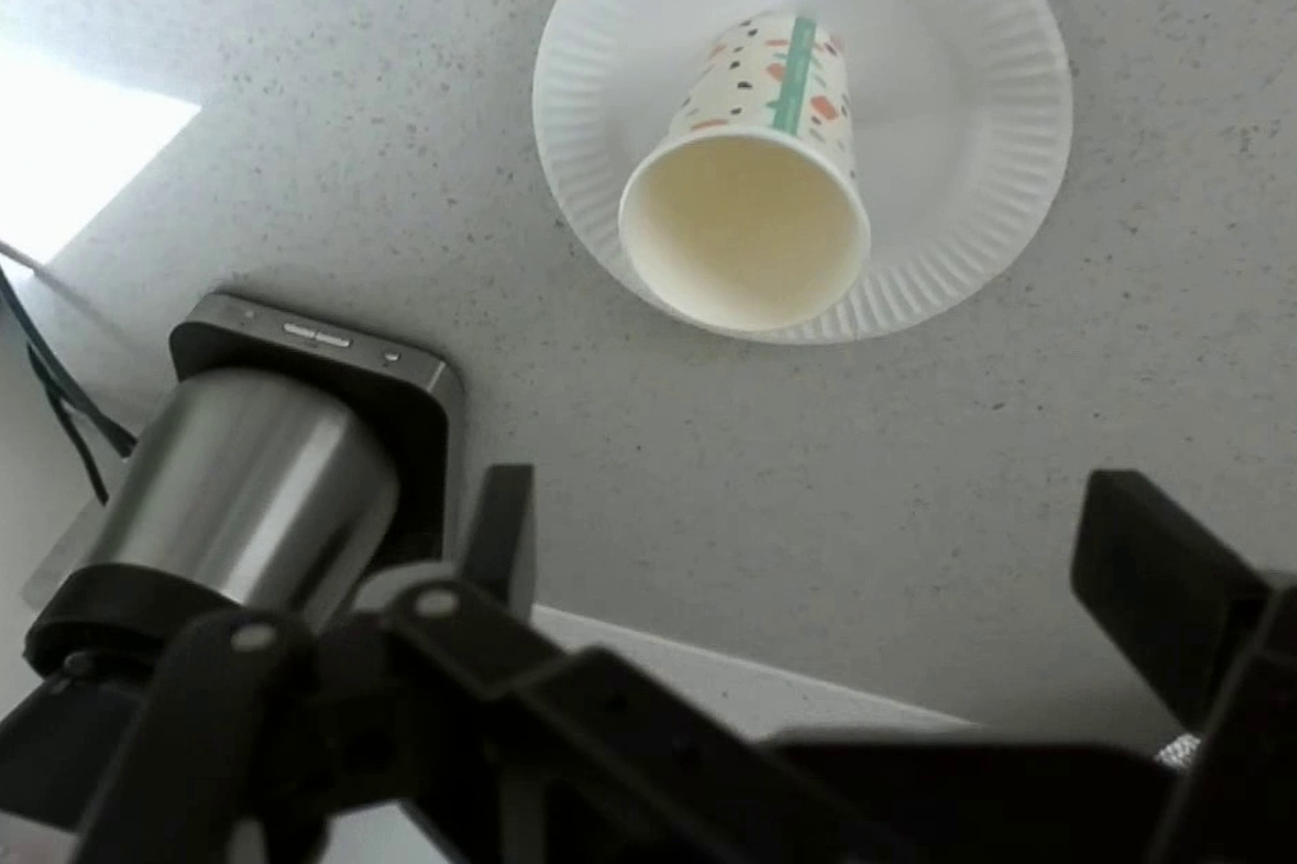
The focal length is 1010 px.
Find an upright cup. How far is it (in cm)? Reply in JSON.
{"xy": [748, 189], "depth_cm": 33.2}
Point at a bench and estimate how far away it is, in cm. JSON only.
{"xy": [827, 489], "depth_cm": 57.9}
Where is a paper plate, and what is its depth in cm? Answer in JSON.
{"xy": [592, 101], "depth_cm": 43.3}
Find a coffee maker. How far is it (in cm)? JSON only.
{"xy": [254, 474], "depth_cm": 52.9}
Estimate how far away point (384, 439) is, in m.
0.595
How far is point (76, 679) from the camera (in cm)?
45.7
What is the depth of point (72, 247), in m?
0.597
